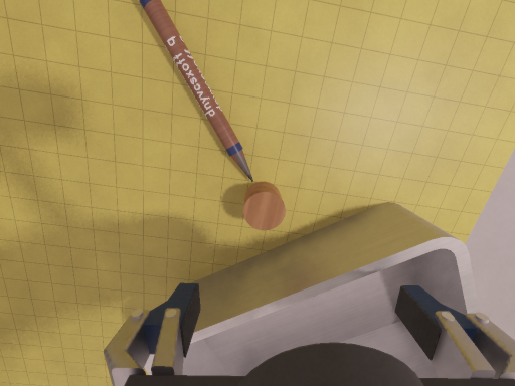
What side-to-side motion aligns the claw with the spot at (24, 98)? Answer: left: 179 mm
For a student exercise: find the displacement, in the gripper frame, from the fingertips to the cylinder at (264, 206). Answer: left: 19 mm, up: 38 mm, forward: 42 mm
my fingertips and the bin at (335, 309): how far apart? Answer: approximately 116 mm
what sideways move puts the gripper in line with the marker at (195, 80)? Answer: left: 62 mm
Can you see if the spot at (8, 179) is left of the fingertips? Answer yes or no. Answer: yes
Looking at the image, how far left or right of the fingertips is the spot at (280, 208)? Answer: left: 7 mm
